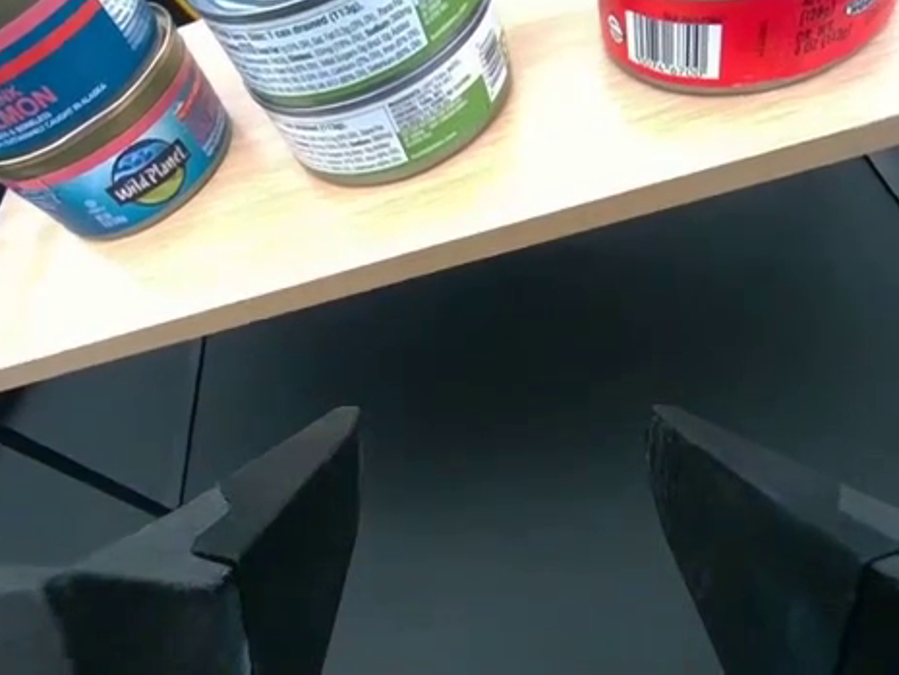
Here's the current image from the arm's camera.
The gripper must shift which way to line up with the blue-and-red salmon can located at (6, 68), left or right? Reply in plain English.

Aligning the TCP with the blue-and-red salmon can located at (6, 68) requires a shift to the left.

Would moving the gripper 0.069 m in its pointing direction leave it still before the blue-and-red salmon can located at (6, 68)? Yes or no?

yes

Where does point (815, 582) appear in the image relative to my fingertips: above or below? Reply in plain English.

Point (815, 582) appears below the fingertips in the image.

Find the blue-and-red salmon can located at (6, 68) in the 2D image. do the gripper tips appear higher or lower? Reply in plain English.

The gripper tips are lower in the 2D image.

